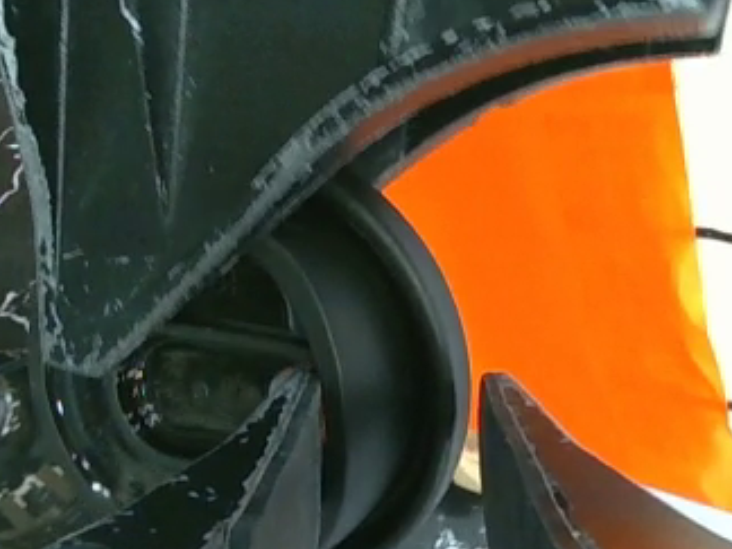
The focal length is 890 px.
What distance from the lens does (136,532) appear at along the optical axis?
3.13 inches

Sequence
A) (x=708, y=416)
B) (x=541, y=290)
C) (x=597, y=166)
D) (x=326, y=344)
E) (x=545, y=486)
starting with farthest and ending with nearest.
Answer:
(x=541, y=290), (x=708, y=416), (x=597, y=166), (x=326, y=344), (x=545, y=486)

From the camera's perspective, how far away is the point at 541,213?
0.322m

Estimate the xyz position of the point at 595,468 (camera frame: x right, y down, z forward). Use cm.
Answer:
(2.5, 2.1, 9.5)

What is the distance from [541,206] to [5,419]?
25.7cm

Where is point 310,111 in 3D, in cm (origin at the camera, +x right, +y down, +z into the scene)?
(-0.7, -2.2, 12.1)

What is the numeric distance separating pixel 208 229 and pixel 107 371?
3.5 cm

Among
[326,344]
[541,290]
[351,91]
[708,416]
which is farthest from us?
[541,290]

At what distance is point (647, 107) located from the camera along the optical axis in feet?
0.873

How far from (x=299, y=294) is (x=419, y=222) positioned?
0.244 metres

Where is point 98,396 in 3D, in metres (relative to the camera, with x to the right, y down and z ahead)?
(-0.048, 0.022, 0.161)

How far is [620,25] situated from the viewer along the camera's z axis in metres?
0.097

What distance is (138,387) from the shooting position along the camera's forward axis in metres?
0.163

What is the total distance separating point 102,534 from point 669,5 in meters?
0.076

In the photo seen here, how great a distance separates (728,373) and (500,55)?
246mm

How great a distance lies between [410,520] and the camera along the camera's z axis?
0.154 metres

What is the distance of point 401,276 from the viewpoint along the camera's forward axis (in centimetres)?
14.4

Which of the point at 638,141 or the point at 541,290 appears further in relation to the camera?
the point at 541,290

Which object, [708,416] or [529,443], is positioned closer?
[529,443]

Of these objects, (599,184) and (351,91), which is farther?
(599,184)

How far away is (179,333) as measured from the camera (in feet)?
0.506

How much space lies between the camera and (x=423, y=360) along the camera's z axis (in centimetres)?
14.7

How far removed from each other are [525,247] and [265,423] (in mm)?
240
